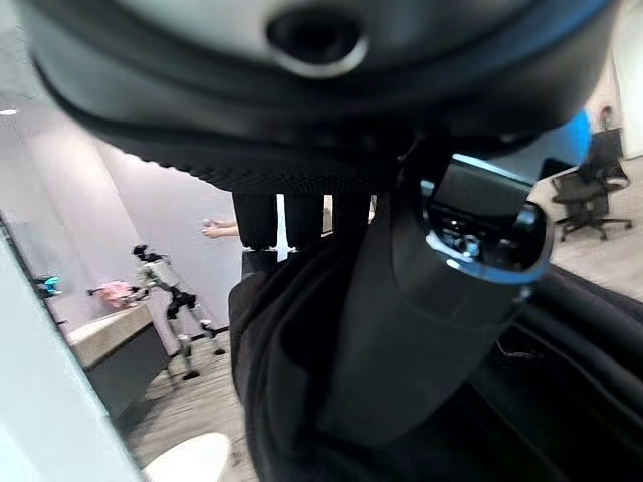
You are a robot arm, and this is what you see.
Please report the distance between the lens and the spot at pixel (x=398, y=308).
About 7.1 centimeters
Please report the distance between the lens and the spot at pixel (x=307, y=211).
About 13.6 centimeters
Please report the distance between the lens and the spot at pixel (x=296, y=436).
About 9.3 centimeters
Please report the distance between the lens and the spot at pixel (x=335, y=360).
About 8.8 centimeters
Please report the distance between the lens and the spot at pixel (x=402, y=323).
About 7.3 centimeters
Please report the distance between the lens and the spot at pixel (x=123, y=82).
About 5.7 centimeters
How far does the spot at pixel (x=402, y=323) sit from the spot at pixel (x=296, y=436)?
About 5.2 centimeters
